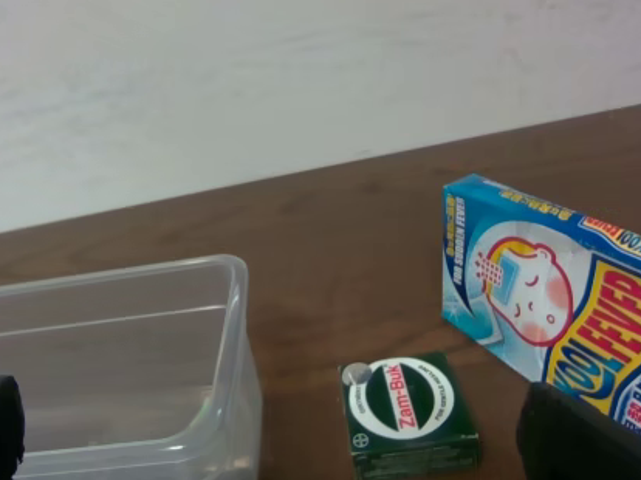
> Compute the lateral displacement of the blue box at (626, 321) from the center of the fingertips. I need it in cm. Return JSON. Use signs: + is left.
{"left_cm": -16.1}
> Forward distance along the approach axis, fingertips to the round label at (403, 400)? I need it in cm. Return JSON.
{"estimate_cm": 13.7}
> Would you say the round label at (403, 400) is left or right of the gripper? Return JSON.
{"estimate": "right"}
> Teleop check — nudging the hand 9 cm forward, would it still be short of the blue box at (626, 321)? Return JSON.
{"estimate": true}
